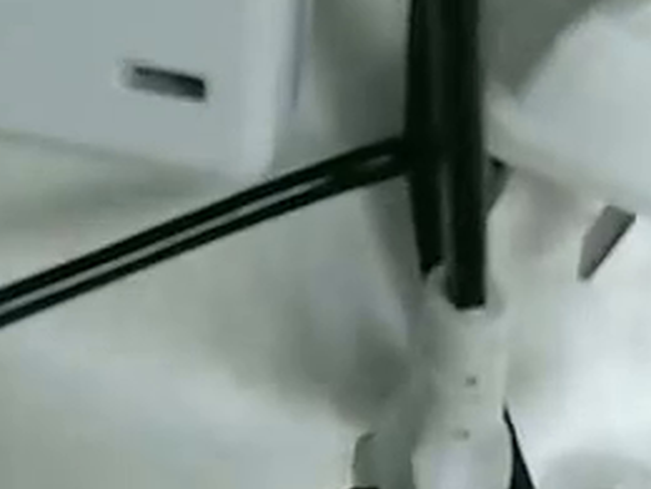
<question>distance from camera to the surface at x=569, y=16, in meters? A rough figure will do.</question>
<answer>0.09 m.</answer>
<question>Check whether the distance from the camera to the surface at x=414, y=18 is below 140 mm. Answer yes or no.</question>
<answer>Yes.</answer>
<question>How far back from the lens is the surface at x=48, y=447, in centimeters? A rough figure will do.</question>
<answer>14 cm.</answer>
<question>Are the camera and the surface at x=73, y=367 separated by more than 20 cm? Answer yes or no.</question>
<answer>No.</answer>
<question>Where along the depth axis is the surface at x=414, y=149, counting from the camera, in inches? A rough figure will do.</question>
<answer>4 in.</answer>
